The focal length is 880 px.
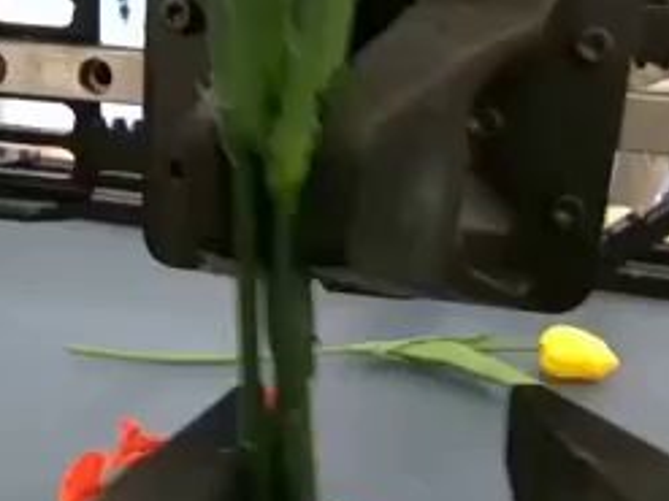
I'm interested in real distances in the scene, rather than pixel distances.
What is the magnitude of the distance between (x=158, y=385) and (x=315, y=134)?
1.426 ft

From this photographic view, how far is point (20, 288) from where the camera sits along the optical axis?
0.59 meters

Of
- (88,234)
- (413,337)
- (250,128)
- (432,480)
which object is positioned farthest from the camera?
(88,234)

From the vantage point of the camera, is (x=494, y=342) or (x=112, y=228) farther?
(x=112, y=228)

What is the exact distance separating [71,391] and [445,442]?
0.702 ft

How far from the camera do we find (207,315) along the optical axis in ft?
1.92

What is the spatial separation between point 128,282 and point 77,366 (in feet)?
0.36

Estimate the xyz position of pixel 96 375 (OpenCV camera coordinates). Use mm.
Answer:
(-140, 73, 510)

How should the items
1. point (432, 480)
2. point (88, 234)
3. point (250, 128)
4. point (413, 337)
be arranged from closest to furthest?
point (250, 128)
point (432, 480)
point (413, 337)
point (88, 234)

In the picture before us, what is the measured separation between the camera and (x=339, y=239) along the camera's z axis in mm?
100

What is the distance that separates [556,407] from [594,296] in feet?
1.98

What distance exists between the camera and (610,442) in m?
0.09

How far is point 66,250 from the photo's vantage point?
64.7 centimetres

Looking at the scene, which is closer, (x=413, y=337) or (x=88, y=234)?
(x=413, y=337)

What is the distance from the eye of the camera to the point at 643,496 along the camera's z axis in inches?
2.92

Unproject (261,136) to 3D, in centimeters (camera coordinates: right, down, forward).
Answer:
(-0.8, -1.2, 9.4)

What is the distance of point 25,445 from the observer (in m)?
0.45

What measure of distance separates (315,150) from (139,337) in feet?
1.56

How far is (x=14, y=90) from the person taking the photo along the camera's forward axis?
157mm

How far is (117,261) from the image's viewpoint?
0.64 meters

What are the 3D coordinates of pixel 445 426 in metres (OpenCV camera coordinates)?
(0.064, 0.102, 0.508)

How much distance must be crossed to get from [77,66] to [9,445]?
0.34 m

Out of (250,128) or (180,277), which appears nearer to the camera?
(250,128)
